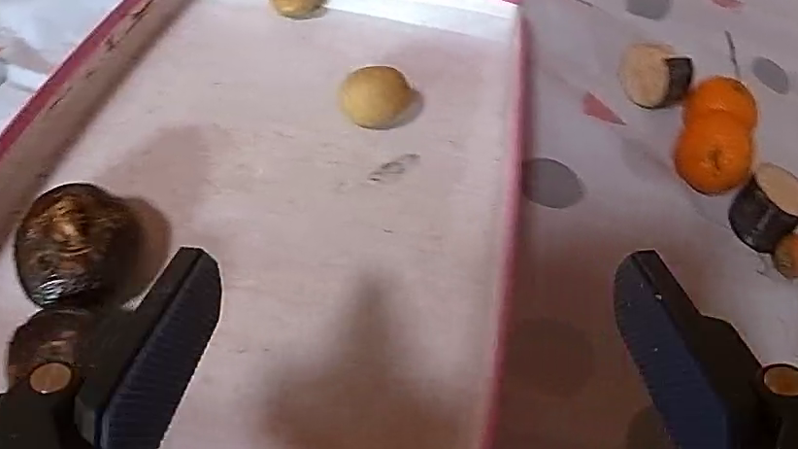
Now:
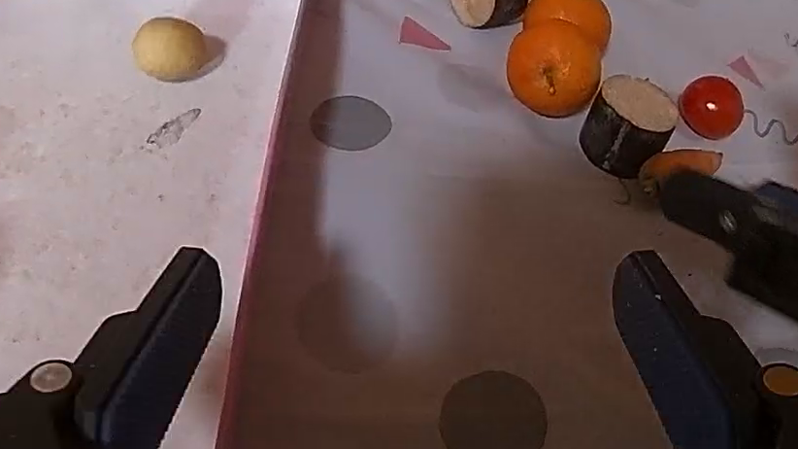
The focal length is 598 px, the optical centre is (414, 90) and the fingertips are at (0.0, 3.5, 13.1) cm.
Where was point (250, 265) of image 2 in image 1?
[503, 301]
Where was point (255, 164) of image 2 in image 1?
[479, 213]
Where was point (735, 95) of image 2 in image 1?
out of view
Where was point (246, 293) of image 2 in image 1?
[496, 324]
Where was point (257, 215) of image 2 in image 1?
[504, 262]
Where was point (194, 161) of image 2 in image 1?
[417, 202]
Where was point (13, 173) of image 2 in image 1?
[230, 191]
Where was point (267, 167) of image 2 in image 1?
[507, 220]
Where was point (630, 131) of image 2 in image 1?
[776, 213]
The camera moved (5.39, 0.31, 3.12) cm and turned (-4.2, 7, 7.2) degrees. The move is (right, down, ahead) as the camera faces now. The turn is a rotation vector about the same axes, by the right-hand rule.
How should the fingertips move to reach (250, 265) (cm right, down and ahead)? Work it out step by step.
In image 1: (503, 301)
Lens distortion: too large to triangulate
Depth: about 14.5 cm
Right of the camera: about -4.2 cm
Down from the camera: about 4.5 cm
Offset = (right, down, depth) - fingertips = (-4.2, 4.5, 14.5) - (0.0, 3.5, 13.1) = (-4.2, 1.0, 1.4) cm
Would the fingertips close on that exact spot? maybe
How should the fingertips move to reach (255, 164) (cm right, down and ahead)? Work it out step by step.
In image 1: (479, 213)
Lens distortion: small
Corrected for the turn = (479, 213) rotated by (4.2, -7, -7.2) degrees = (417, 163)
Shift in x = 417 - 255 = 162 px
Pixels from centre = 417 - 414 = 3 px
Depth = (focal length * move right - pixels from centre * move ahead) / shift = (598 * 5.39 - 3 * 3.12) / 162 = (3223.22 - 9.36) / 162 = 3213.86 / 162 = 19.8 cm
Right of the camera = (x - centre x) * depth / focal length = (255 - 414) * 19.8 / 598 = -5.3 cm
Down from the camera = (y - centre y) * depth / focal length = (164 - 90) * 19.8 / 598 = 2.5 cm
Offset = (right, down, depth) - fingertips = (-5.3, 2.5, 19.8) - (0.0, 3.5, 13.1) = (-5.3, -1.0, 6.7) cm
Would the fingertips close on that exact spot? no
